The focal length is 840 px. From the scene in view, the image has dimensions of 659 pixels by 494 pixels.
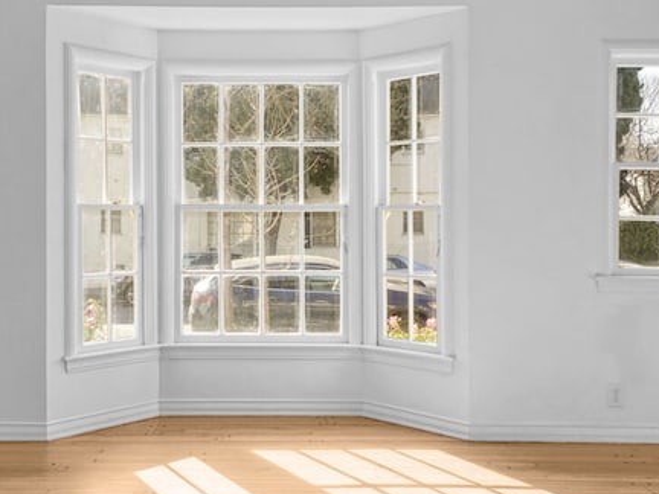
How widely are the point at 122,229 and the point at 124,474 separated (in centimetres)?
166

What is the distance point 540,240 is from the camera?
489cm

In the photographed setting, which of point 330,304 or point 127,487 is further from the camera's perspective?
point 330,304

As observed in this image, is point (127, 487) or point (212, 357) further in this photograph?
point (212, 357)

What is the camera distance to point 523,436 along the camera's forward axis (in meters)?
4.91

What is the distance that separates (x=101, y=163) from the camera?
16.8 feet

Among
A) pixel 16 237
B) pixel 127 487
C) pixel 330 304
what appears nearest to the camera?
pixel 127 487

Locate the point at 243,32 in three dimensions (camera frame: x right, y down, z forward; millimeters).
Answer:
(-553, -1376, 5349)

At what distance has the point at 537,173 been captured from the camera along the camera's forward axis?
4.87 metres

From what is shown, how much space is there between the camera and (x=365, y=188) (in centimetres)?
544

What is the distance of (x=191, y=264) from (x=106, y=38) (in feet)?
5.00

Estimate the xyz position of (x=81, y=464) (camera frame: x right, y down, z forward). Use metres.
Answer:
(-1.29, 1.13, 4.34)

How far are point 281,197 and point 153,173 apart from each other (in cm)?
85

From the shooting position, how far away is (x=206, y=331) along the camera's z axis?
5.50 m

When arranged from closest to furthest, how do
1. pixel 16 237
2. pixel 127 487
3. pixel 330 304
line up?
pixel 127 487
pixel 16 237
pixel 330 304

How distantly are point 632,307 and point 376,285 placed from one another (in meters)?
1.52

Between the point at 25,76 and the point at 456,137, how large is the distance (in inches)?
98.6

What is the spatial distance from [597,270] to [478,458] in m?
1.28

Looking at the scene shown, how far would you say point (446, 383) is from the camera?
16.5 ft

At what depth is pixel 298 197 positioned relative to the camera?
18.1ft

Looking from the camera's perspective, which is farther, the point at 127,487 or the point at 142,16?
the point at 142,16

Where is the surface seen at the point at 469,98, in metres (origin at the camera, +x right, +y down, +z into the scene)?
(0.79, -0.85, 4.84)

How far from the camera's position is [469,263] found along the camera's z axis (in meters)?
4.90
